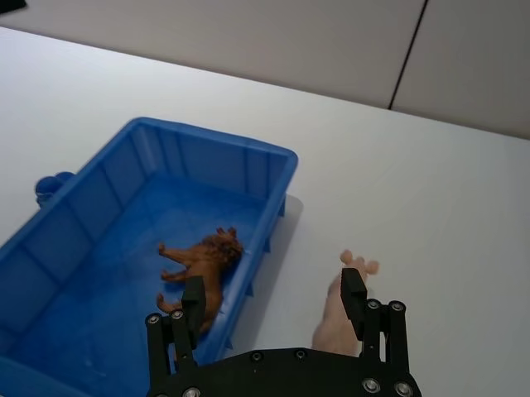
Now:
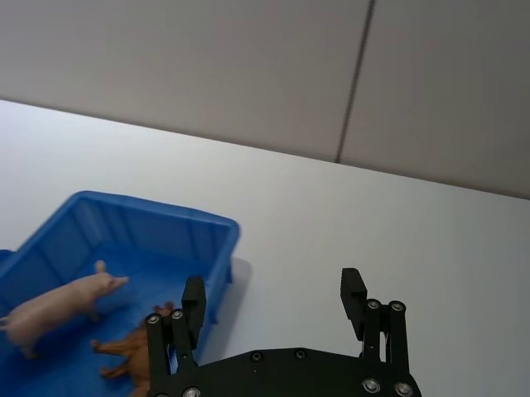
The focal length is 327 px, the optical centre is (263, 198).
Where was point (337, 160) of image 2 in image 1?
[390, 107]
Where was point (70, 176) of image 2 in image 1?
[121, 111]
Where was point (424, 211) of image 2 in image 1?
[484, 162]
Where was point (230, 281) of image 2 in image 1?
[282, 215]
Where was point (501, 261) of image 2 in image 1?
out of view
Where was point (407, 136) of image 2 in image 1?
[472, 81]
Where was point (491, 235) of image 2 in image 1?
out of view
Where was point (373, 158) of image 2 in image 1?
[431, 106]
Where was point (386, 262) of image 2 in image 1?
[441, 209]
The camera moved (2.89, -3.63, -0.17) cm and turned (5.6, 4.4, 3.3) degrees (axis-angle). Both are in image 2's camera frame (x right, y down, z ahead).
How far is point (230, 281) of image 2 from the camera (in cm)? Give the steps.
In image 1: (282, 215)
Lens distortion: small
Corrected for the turn = (282, 215) rotated by (-5.6, -4.4, -3.3) degrees = (259, 247)
Shift in y = 247 - 281 = -34 px
Pixels from centre = 247 - 198 = 49 px
Depth = (focal length * move down - pixels from centre * move ahead) / shift = (327 * (-3.63) - 49 * (-0.17)) / (-34) = (-1187.01 - (-8.33)) / (-34) = -1178.68 / (-34) = 34.7 cm
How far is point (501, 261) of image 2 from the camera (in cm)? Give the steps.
In image 1: out of view, so can't triangulate
Estimated depth: about 37.1 cm
